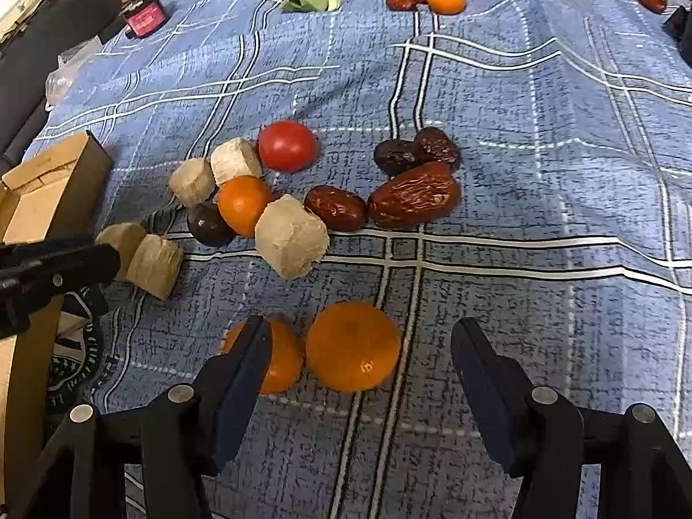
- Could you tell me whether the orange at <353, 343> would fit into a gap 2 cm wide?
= No
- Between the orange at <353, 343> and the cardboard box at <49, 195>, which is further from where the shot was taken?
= cardboard box
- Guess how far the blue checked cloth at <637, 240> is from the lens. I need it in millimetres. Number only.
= 137
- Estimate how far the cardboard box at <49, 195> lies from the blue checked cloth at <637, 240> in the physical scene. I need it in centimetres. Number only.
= 47.0
